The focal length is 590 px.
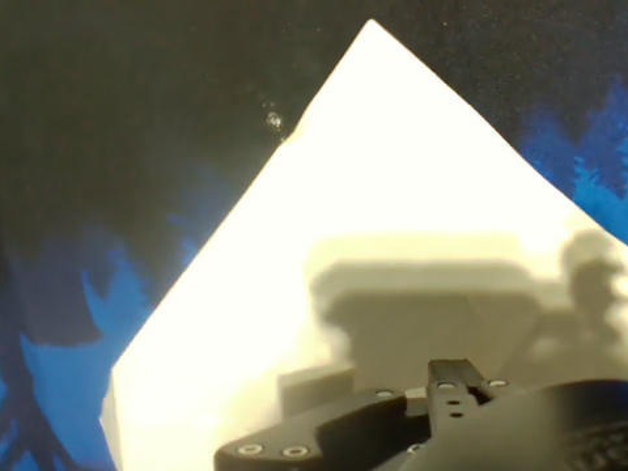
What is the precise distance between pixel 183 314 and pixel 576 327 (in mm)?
180

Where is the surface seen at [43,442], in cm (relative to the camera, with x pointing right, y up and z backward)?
(-12.3, -9.5, -28.0)

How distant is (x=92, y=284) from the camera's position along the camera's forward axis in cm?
27.5

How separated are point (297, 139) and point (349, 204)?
0.122 ft

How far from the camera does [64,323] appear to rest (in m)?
0.276

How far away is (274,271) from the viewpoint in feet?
0.855

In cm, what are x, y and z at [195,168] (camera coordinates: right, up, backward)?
(-5.3, 3.0, -27.1)

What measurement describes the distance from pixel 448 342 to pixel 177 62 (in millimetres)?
176

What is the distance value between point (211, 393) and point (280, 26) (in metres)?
0.163

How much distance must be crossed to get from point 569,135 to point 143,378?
217 mm

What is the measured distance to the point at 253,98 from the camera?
269 mm

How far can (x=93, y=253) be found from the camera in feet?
0.898

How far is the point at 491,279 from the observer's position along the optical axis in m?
0.270

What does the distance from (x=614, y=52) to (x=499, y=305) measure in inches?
5.03

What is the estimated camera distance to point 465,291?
269 mm

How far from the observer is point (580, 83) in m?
0.267

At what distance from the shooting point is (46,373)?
0.278m

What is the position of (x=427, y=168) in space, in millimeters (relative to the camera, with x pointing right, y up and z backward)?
(51, 31, -266)
